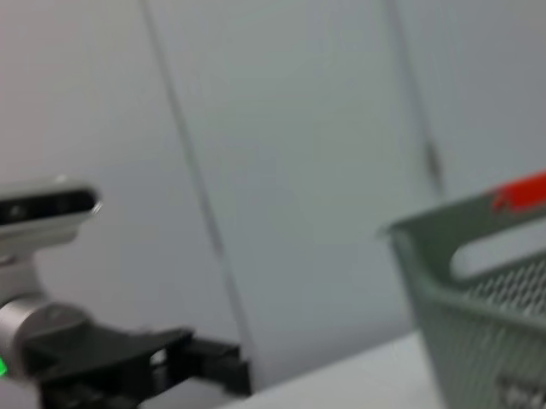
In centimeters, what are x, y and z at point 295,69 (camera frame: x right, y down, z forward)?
(2.8, -16.9, 90.6)

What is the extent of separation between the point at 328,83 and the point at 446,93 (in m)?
0.149

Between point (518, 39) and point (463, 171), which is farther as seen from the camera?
point (463, 171)

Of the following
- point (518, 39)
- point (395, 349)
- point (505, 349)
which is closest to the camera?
point (505, 349)

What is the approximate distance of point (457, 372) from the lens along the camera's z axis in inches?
18.82

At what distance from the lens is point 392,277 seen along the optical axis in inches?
36.94

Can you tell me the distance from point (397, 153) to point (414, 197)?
0.062 meters

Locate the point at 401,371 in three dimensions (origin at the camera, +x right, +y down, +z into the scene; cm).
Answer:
(13.6, 17.6, 76.9)

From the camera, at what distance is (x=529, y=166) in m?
0.760

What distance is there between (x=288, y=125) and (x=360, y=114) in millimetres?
94

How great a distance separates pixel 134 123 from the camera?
2.899 feet

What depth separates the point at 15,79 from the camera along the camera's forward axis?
861mm

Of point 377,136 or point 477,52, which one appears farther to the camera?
point 377,136

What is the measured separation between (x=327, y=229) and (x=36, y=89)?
38.3 centimetres

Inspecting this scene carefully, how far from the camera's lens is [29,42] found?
0.861m

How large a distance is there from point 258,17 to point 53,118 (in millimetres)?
271

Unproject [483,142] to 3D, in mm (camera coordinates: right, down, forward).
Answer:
(240, -71, 819)

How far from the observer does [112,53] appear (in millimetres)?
875

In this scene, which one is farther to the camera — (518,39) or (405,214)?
(405,214)

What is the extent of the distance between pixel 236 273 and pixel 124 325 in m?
0.146

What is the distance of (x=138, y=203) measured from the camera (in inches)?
35.07

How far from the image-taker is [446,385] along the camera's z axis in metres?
0.507

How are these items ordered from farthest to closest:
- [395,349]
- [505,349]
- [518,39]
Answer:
1. [395,349]
2. [518,39]
3. [505,349]
